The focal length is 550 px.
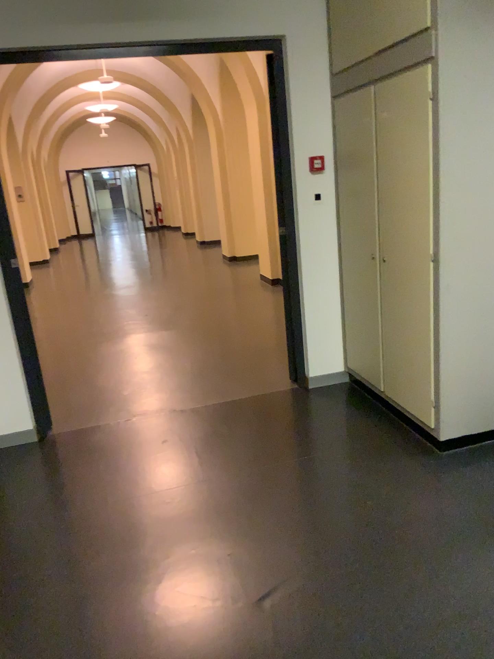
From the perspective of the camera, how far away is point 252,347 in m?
4.75

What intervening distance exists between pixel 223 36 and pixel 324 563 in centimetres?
279

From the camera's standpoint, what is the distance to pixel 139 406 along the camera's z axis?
375 cm

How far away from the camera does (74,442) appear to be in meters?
3.29

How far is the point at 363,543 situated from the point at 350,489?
390 mm

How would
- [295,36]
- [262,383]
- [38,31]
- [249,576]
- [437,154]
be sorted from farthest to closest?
[262,383]
[295,36]
[38,31]
[437,154]
[249,576]

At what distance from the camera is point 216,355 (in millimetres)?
4648

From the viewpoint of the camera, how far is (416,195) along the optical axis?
2539mm

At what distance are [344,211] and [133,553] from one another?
2.23 meters

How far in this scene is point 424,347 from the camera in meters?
2.70

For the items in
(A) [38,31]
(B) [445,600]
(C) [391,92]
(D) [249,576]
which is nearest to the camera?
(B) [445,600]

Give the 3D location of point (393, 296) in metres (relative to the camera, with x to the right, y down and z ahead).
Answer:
(0.78, -0.14, 2.87)

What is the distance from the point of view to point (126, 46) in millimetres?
2996

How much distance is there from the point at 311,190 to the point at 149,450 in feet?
6.19

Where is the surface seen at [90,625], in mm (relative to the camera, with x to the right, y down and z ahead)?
(-537, 1044, 1877)

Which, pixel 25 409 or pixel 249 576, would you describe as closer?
pixel 249 576

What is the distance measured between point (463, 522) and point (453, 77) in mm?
1870

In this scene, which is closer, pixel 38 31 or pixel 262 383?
pixel 38 31

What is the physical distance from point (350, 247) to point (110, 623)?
2.34 meters

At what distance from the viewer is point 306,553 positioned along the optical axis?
7.03ft

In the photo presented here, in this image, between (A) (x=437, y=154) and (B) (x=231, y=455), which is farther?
(B) (x=231, y=455)

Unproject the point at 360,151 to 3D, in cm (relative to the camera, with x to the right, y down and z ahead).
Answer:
(64, -95, 305)

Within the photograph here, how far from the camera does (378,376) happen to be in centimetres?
322
